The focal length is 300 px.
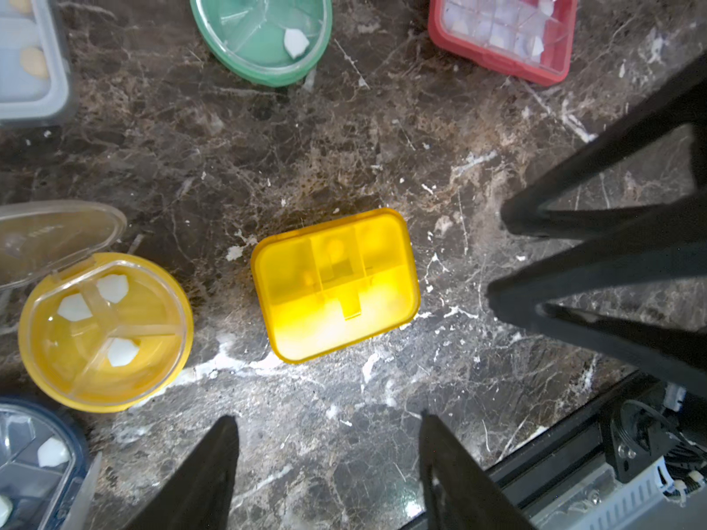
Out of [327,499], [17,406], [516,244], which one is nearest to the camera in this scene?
[17,406]

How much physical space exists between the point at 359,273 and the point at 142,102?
148 mm

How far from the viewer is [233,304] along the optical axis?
17.3 cm

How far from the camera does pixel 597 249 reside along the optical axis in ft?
0.283

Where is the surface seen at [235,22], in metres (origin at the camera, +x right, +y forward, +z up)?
(-0.065, 0.158, 0.125)

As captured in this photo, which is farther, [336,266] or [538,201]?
[336,266]

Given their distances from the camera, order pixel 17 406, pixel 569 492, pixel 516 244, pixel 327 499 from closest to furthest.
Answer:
pixel 17 406, pixel 327 499, pixel 516 244, pixel 569 492

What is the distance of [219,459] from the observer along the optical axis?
7.8 cm

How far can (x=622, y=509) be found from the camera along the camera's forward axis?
307 millimetres

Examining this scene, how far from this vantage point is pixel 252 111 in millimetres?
170

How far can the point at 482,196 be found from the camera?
0.233 meters

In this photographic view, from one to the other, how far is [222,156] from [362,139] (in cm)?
8.9

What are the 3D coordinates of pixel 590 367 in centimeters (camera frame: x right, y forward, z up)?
(21.2, 28.9, -8.7)

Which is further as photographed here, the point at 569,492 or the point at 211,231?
the point at 569,492

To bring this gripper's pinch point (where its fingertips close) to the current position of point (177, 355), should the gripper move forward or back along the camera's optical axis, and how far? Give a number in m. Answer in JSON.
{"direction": "forward", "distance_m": 0.052}

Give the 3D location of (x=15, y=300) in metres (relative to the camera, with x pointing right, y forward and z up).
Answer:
(-0.171, 0.134, -0.017)

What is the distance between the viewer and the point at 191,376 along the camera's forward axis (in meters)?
0.166

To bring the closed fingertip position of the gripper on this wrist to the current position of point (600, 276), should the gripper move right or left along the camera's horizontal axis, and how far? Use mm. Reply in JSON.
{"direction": "right", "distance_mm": 74}

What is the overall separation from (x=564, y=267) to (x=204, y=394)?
183 millimetres

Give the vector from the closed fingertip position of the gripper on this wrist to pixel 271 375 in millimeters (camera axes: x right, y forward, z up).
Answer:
(-43, 89, -15)

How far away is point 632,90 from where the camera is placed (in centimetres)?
28.5

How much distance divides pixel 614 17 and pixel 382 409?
0.358 meters

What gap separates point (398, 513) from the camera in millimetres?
225

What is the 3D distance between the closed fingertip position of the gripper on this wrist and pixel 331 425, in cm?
11.7

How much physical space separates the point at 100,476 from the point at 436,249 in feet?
0.797

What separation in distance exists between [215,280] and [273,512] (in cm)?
14.7

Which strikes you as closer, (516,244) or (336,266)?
(336,266)
